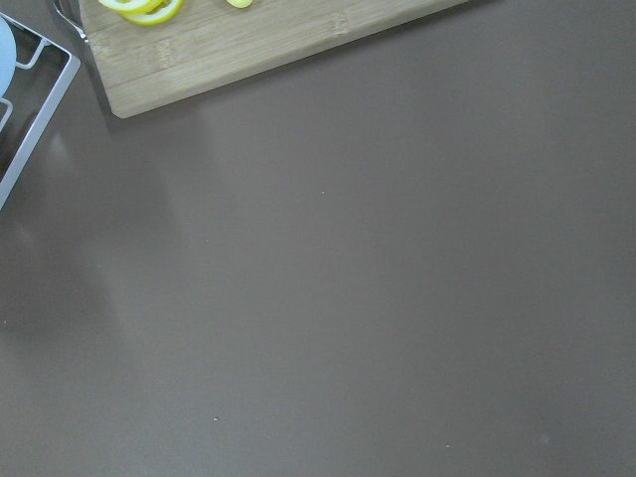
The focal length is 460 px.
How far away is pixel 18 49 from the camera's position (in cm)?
35.5

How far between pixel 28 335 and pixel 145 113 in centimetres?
20.1

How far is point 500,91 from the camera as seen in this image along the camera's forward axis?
36.4 cm

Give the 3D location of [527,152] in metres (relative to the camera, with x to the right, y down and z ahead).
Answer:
(0.165, -0.070, 0.365)

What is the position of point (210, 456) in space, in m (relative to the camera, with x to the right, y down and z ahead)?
(-0.087, 0.174, 0.373)

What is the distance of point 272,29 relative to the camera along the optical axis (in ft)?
1.137

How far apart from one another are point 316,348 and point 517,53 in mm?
282

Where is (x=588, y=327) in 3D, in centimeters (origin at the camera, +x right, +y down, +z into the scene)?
(21.6, 6.9, 36.9)

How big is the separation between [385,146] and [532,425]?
25.4cm

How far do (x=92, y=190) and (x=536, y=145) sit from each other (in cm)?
35.3

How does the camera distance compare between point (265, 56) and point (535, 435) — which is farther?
point (535, 435)

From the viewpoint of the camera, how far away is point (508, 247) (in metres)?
0.368

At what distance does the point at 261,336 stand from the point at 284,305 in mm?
31

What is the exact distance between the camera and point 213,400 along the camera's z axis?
1.218 ft

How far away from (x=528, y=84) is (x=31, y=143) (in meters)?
0.394

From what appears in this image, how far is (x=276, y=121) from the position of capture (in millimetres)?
365

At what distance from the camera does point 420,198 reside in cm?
36.7

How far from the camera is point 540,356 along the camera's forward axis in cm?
37.0

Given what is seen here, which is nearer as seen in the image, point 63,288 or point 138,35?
point 138,35

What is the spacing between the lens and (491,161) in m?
0.366

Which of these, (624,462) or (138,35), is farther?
(624,462)
